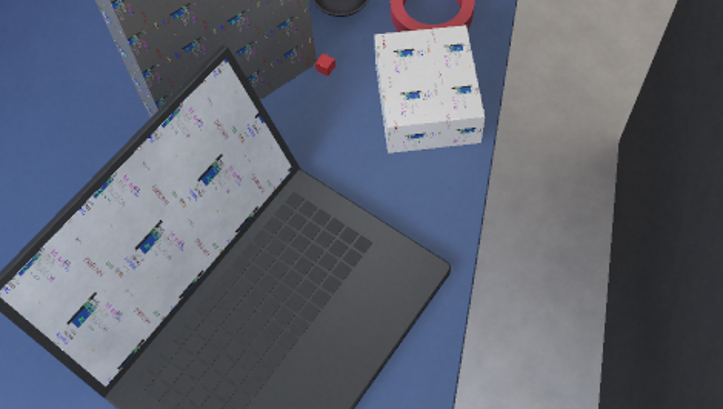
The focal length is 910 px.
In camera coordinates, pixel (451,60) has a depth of 1052mm.
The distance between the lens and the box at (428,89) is 1035mm.
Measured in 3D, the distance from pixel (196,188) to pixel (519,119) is 1233mm.
